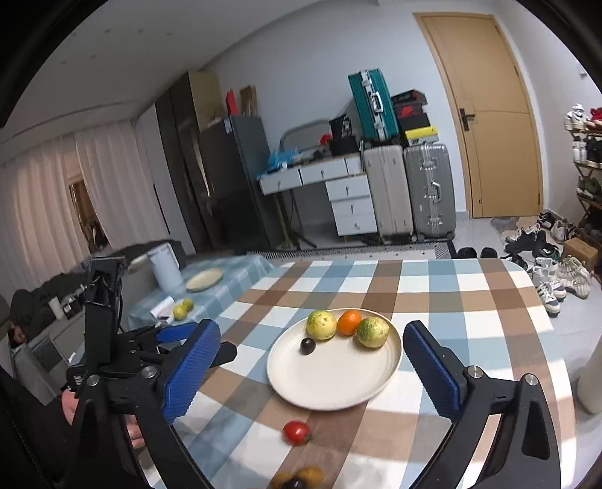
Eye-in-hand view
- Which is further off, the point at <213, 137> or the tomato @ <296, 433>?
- The point at <213, 137>.
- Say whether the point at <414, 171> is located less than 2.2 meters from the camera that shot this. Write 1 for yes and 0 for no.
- 1
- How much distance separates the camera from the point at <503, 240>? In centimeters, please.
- 130.0 centimeters.
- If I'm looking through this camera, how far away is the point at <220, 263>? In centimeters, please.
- 121.2 centimeters.
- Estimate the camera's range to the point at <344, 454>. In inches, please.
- 7.1 inches.
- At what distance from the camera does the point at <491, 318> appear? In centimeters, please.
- 28.3 centimeters.
